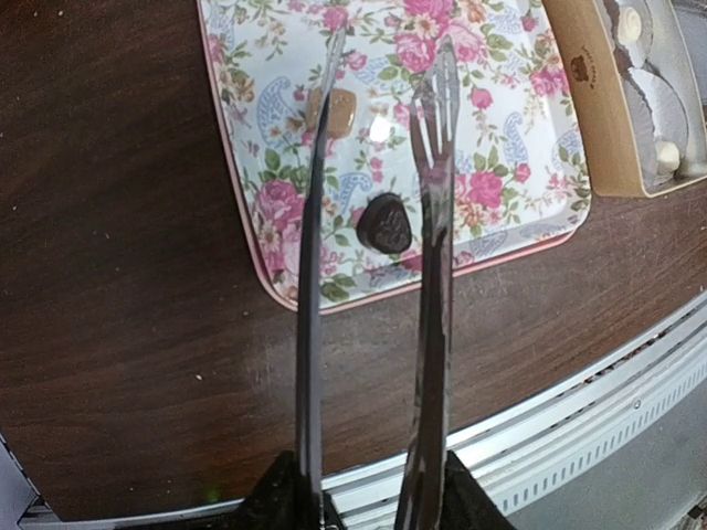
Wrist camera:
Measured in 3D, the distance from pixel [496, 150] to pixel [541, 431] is 0.23 m.
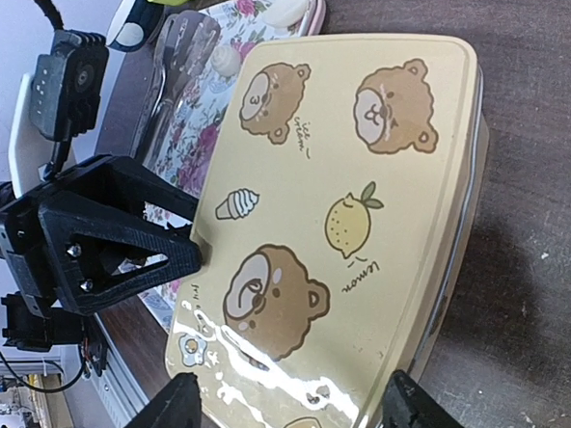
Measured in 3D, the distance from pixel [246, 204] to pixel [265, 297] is 0.04 m.
